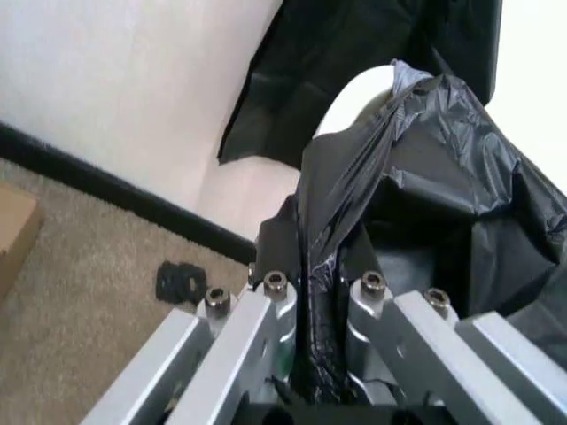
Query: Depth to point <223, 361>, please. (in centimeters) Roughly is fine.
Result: I'd say 6 cm.
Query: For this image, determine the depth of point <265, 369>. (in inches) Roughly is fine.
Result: It's 3 in away.
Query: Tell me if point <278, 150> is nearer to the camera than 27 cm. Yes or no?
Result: No
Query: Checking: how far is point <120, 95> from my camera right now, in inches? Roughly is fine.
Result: Depth: 16 in.
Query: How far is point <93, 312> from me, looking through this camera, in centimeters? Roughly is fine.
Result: The depth is 42 cm.
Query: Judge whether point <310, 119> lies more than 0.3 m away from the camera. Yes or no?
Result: Yes
